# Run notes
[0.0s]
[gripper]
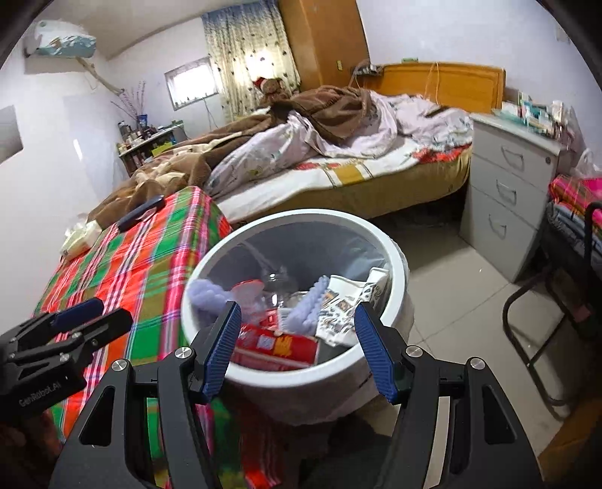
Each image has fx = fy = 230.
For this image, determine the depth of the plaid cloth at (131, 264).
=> 33.1 centimeters, roughly.
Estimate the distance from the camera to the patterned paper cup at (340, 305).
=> Approximately 23.8 centimeters.
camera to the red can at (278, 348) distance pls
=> Maybe 19.3 centimeters.
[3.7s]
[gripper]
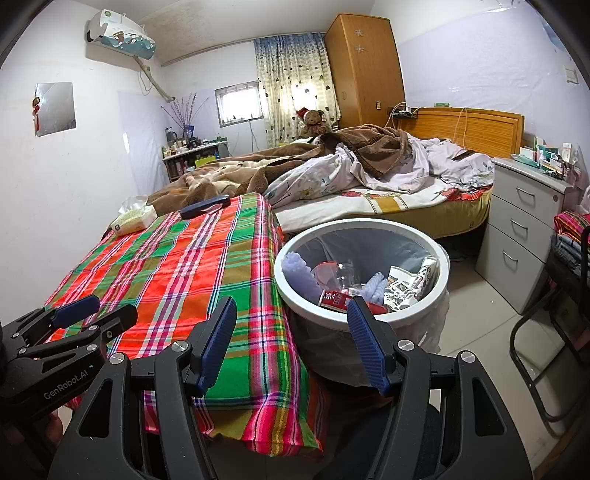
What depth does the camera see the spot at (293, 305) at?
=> It's roughly 23.6 centimeters from the lens.
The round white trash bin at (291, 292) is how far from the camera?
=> Looks like 25.0 centimeters.
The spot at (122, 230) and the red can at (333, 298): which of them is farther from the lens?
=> The spot at (122, 230), by depth.
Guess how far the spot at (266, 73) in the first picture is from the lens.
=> Around 206.5 centimeters.
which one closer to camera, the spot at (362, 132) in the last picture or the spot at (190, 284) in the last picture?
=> The spot at (190, 284) in the last picture is in front.
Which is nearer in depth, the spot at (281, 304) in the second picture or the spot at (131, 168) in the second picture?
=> The spot at (281, 304) in the second picture is closest.
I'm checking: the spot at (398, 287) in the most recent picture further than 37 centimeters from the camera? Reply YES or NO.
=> NO.
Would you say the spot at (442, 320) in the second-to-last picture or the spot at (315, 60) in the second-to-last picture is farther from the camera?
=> The spot at (315, 60) in the second-to-last picture, by depth.
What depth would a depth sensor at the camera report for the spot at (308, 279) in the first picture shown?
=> Somewhere near 35.2 centimeters.
